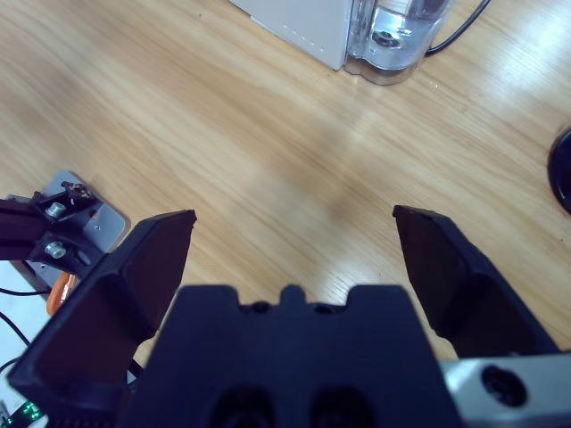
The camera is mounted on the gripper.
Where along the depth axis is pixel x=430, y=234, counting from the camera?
About 3.8 in
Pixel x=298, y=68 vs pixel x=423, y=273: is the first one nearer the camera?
No
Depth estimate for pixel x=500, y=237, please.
About 10.2 in
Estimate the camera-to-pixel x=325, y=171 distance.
About 11.1 in
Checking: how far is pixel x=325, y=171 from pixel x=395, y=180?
About 2.9 in
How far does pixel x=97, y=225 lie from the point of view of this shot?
About 11.5 in
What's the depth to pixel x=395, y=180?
About 10.8 in
